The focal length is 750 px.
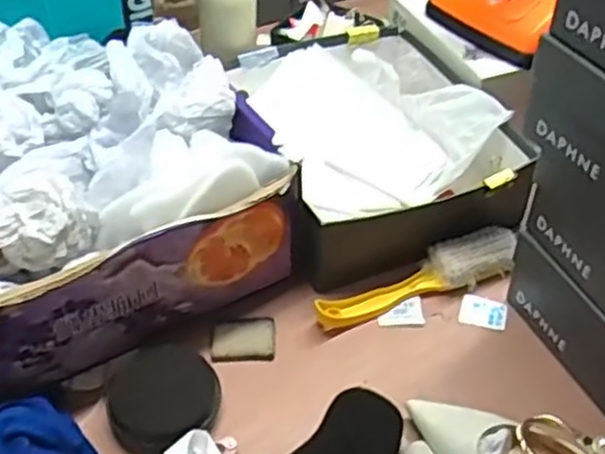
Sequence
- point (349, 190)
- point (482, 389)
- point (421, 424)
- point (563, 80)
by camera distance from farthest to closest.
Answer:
point (349, 190) > point (482, 389) > point (421, 424) > point (563, 80)

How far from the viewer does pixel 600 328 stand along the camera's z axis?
0.62 meters

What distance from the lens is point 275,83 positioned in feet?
2.96

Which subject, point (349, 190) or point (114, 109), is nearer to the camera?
point (114, 109)

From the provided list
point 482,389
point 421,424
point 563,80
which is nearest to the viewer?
point 563,80

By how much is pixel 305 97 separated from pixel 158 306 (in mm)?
328

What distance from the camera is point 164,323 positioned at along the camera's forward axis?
27.56 inches

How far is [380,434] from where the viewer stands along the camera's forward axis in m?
0.62

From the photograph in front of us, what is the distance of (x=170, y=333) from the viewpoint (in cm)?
70.3

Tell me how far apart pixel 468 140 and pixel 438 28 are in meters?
0.18

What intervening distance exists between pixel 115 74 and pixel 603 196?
42.3cm

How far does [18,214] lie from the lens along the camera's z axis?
0.61 meters

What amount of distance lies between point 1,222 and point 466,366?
0.43m

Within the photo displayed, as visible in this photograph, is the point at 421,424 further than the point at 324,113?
No

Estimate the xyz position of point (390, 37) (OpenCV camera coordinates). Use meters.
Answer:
(0.110, -0.239, 0.941)

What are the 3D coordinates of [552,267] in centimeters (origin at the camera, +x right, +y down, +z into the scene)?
(22.3, 3.6, 65.9)

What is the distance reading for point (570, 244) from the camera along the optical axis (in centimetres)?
62.7

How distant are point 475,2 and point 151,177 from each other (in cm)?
46.8

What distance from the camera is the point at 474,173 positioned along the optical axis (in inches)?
32.58

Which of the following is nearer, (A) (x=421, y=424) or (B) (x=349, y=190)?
(A) (x=421, y=424)

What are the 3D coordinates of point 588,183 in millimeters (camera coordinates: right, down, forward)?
(224, -34, 579)

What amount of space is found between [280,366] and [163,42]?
31.8 centimetres

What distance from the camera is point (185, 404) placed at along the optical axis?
631 millimetres
